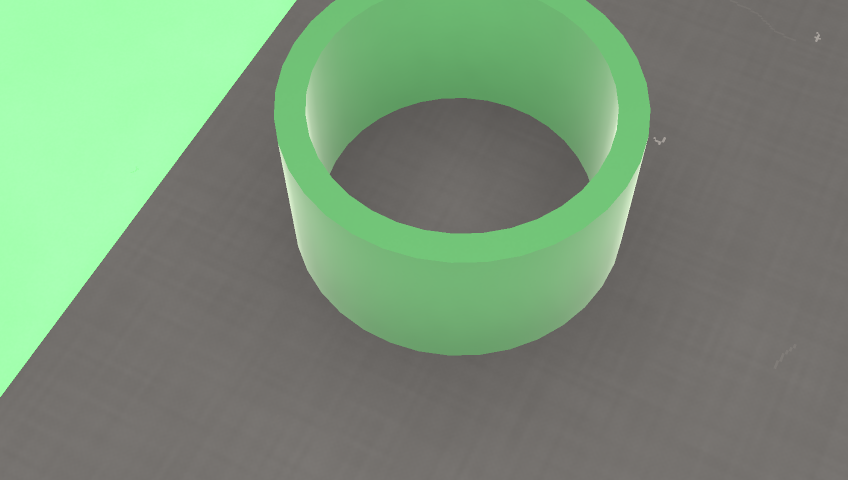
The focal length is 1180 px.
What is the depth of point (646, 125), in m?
0.283
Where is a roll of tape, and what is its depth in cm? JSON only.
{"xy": [470, 60], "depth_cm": 33.4}
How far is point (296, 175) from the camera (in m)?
0.277
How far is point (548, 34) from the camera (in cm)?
31.2
